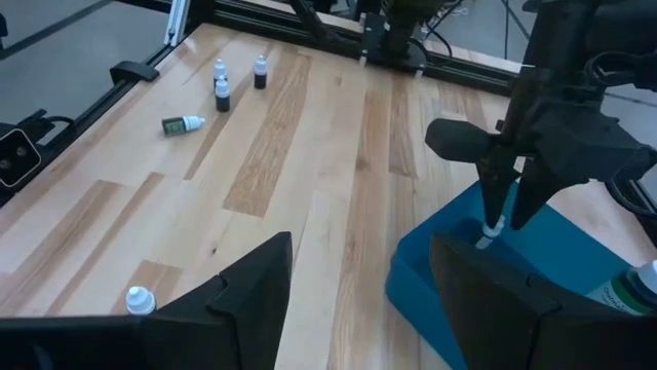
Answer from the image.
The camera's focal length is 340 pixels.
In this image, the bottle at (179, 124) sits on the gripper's left.
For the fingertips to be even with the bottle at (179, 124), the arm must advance 30.4 cm.
